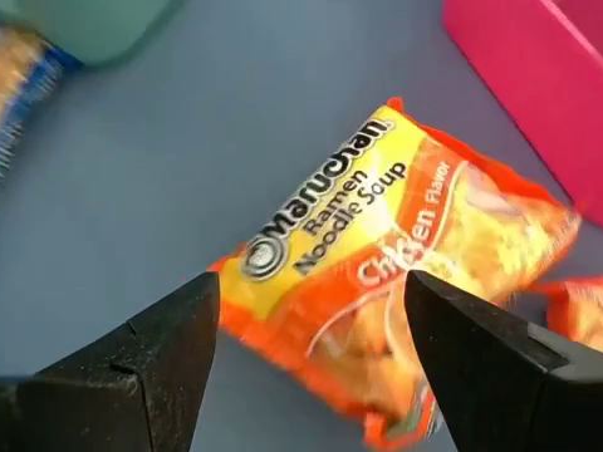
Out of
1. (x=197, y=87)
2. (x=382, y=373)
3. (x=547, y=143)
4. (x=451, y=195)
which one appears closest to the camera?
(x=382, y=373)

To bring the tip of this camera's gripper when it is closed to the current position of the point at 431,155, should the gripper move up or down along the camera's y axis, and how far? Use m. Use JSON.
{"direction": "up", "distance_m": 0.051}

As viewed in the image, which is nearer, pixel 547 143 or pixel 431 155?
pixel 431 155

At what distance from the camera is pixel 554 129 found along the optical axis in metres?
0.202

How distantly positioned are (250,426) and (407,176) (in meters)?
0.131

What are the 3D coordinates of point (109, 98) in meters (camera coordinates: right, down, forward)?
(-0.122, -0.081, 0.255)

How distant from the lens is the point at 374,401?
0.157 metres

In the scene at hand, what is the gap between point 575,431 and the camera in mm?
56

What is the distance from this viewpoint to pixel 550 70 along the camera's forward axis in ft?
0.613

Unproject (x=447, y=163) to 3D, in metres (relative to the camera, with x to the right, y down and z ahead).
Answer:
(0.065, -0.028, 0.187)

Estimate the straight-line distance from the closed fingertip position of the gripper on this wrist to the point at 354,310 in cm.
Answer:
5.2

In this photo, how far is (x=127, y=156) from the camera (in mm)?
238

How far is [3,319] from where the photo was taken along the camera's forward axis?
206mm

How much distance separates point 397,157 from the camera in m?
0.190

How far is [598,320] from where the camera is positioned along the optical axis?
0.164 metres

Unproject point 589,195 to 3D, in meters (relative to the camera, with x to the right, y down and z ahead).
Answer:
(0.136, -0.015, 0.199)

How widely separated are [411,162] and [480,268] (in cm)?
5.5

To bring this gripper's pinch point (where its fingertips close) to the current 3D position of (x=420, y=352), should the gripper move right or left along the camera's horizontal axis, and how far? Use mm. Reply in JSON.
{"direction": "right", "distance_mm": 23}

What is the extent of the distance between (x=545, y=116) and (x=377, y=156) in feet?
0.287

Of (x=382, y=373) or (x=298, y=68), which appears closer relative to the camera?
(x=382, y=373)

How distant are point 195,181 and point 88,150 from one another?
0.238 ft

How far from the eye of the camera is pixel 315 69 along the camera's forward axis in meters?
0.254

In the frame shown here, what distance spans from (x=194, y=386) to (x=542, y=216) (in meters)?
0.157

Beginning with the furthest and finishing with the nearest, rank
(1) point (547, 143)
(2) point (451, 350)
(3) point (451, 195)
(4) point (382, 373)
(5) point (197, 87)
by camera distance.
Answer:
(5) point (197, 87)
(1) point (547, 143)
(3) point (451, 195)
(4) point (382, 373)
(2) point (451, 350)

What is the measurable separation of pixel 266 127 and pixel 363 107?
0.058 m

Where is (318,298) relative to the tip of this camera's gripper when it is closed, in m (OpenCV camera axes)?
(0.001, 0.010, 0.054)

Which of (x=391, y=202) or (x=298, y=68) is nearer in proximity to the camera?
(x=391, y=202)
